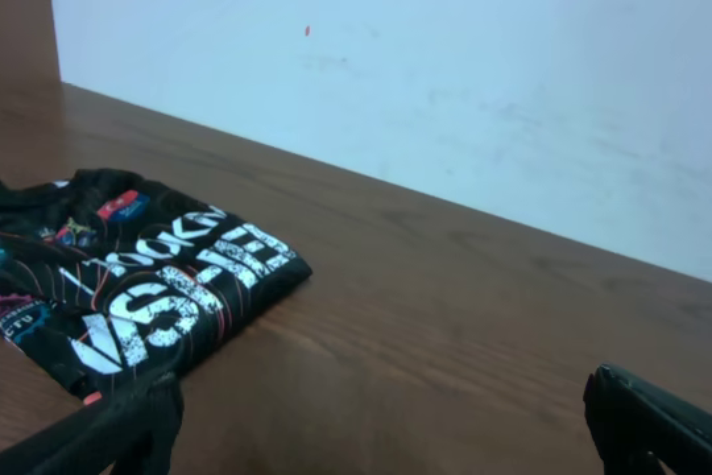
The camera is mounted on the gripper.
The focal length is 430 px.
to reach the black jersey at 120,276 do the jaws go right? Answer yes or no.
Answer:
No.
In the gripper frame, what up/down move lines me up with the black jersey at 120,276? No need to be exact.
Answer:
It's 7cm down.
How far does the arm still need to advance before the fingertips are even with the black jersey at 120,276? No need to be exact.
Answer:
Something like 17cm.
